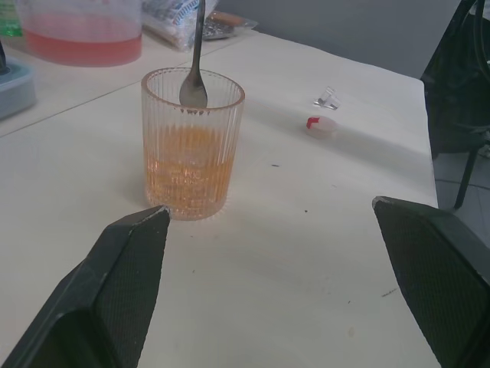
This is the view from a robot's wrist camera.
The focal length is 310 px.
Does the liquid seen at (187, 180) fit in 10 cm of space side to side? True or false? true
